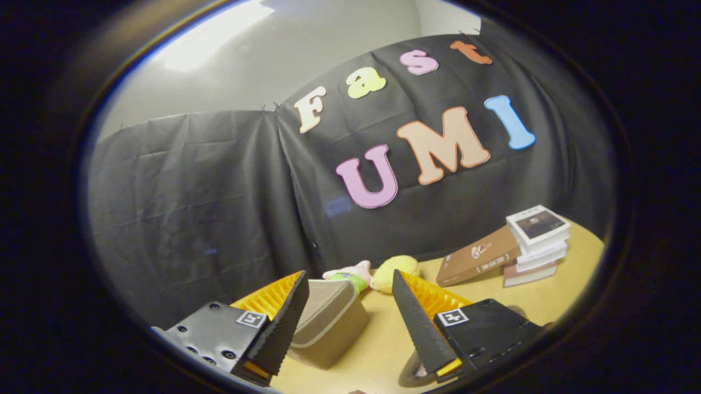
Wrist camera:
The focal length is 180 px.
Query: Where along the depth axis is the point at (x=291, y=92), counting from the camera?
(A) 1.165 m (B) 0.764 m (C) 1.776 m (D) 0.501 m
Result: A
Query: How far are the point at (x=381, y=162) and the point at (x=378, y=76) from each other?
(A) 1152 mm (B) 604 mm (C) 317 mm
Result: B
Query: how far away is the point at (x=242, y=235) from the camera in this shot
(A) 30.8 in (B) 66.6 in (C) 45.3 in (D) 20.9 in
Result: A
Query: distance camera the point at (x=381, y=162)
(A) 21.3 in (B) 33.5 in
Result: B
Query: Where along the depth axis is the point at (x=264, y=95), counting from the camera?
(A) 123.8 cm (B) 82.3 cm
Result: A
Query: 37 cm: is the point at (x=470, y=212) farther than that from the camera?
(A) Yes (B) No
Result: A
